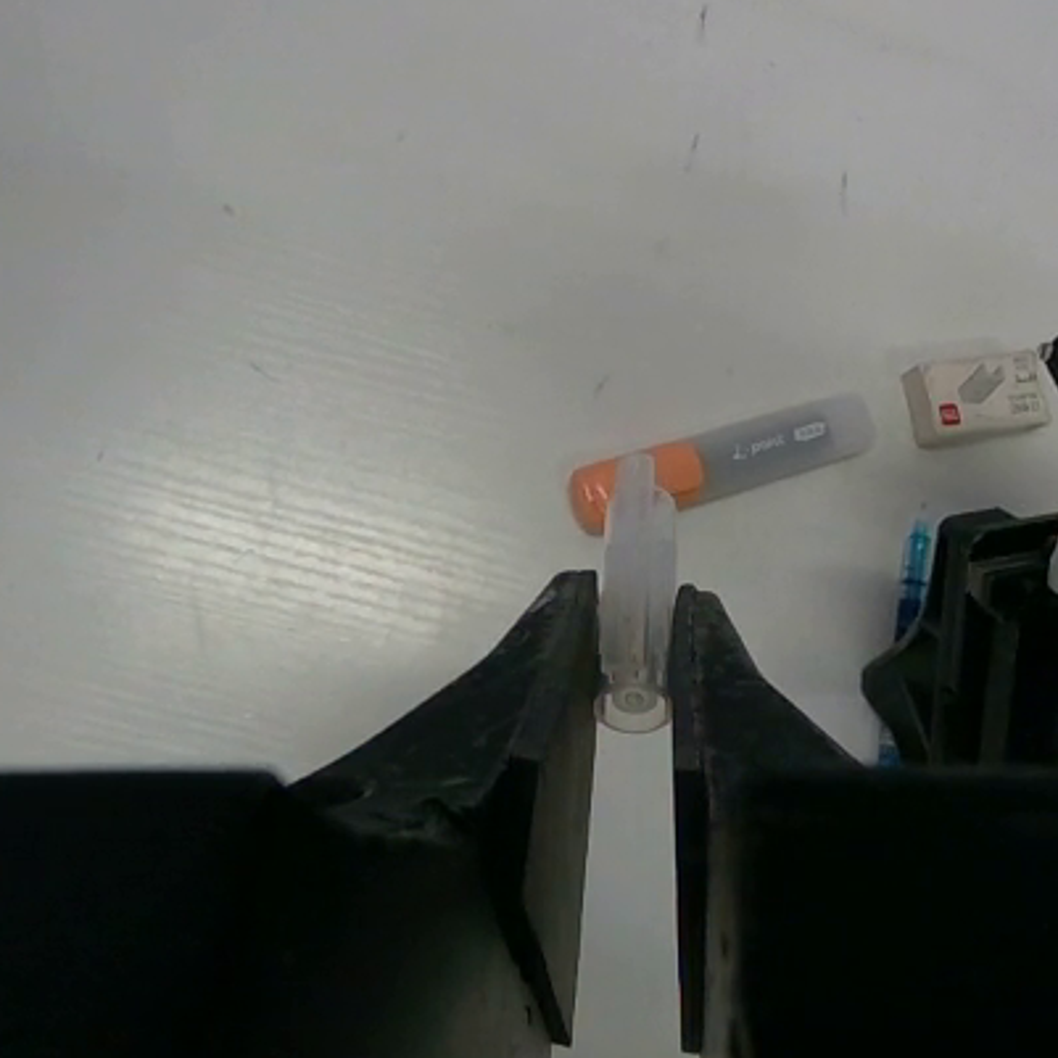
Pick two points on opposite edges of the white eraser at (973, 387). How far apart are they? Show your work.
Physical size ≈ 3.0 cm
Endpoints: (968, 359), (983, 434)
Size in pixels = sqrt((983 - 968)^2 + (434 - 359)^2) = 76 px
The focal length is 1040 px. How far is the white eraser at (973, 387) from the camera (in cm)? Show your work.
Distance = focal length * physical size / size in pixels = 1040 * 3.0 / 76 = 41.1 cm
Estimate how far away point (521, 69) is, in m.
0.39
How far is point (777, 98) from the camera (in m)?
0.42
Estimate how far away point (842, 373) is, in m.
0.41
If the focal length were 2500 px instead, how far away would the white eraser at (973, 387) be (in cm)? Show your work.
Distance = focal length * physical size / size in pixels = 2500 * 3.0 / 76 = 98.7 cm
